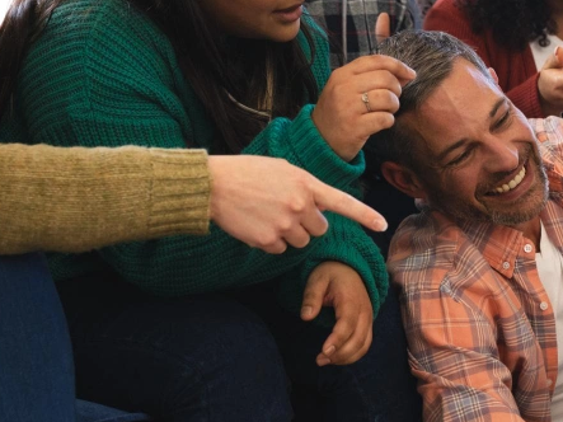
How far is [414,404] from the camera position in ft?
4.79

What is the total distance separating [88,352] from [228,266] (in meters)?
0.21

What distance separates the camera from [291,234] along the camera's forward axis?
3.70 ft

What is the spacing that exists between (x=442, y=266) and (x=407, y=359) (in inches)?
5.7

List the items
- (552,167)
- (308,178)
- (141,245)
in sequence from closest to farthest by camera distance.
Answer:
(308,178) → (141,245) → (552,167)

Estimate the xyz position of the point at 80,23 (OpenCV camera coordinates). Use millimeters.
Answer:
(-260, -243, 1412)

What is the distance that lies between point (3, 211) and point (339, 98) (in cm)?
46

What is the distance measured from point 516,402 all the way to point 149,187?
2.26 ft

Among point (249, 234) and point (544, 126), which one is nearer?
point (249, 234)

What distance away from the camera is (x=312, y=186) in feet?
3.66

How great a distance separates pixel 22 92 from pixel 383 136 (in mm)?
528

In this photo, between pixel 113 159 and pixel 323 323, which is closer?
pixel 113 159

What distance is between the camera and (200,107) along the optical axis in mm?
1521

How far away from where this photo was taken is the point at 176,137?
1415 millimetres

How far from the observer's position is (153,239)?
4.26 ft

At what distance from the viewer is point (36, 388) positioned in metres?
1.06

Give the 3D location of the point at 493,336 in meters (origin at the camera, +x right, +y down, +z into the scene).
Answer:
(0.29, 0.17, 1.46)

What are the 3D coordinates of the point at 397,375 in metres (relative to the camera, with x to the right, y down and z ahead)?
(0.15, 0.22, 1.44)

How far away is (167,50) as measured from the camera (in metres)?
1.48

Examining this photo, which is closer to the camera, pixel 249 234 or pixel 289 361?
pixel 249 234

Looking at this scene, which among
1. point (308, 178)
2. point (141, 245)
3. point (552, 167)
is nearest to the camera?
point (308, 178)

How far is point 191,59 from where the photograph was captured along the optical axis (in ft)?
4.97

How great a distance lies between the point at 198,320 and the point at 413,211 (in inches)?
25.3
